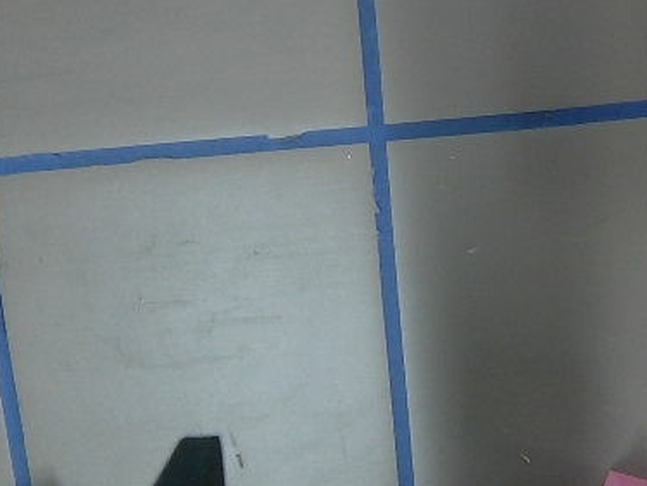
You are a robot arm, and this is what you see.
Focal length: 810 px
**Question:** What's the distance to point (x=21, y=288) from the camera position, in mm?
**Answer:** Approximately 504 millimeters.

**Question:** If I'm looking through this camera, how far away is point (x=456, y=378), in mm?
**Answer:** Approximately 482 millimeters.

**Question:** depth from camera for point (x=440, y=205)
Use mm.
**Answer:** Approximately 469 millimeters.

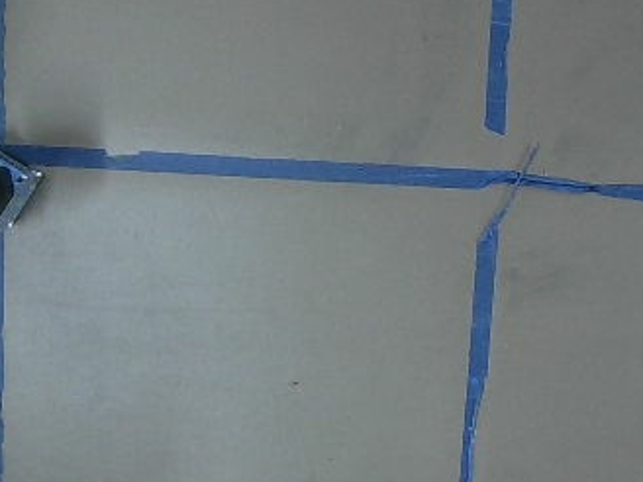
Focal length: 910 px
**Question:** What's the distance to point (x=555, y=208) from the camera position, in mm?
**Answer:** Approximately 440 millimeters.

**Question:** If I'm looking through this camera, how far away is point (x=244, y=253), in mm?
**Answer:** Approximately 459 millimeters.

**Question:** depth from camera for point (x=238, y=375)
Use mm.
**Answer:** Approximately 469 millimeters.

